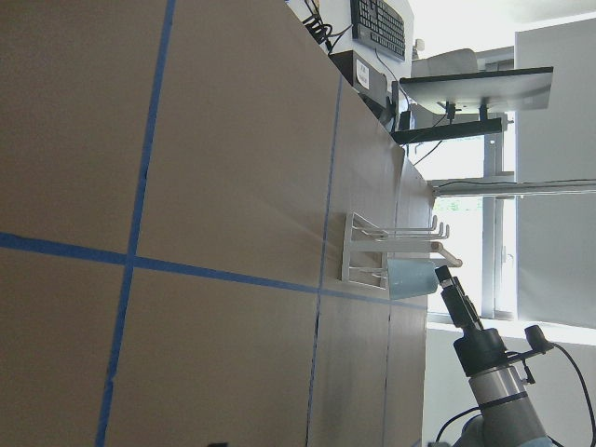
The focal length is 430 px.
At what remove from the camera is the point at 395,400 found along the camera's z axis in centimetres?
110.4

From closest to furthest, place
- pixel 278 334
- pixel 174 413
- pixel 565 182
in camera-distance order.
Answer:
pixel 174 413 → pixel 278 334 → pixel 565 182

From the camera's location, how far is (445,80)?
97.1cm

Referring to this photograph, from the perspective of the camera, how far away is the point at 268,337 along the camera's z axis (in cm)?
59.4

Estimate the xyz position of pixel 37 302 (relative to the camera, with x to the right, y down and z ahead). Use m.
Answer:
(-0.194, 0.057, 0.322)

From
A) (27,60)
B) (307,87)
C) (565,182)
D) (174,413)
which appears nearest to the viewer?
(27,60)

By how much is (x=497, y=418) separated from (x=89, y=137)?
0.68 meters

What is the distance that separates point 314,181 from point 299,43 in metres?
0.21

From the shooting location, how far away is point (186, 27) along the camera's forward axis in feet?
1.50

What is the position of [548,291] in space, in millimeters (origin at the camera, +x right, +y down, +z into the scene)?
(1330, 347, 2304)

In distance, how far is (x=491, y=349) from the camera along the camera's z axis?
2.317ft

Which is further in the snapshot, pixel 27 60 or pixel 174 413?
pixel 174 413

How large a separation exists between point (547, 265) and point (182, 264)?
2373 mm

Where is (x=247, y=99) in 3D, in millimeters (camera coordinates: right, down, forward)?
(-65, -161, 551)

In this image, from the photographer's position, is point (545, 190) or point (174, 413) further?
point (545, 190)

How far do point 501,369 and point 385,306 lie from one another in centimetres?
36.6

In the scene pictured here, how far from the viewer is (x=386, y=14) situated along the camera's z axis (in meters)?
1.30

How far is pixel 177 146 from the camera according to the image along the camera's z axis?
17.52 inches

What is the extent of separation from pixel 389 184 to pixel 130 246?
77.5 centimetres

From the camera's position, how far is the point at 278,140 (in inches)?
24.26

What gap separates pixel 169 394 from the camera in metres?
0.43

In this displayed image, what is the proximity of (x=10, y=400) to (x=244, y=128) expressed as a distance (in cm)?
37.1
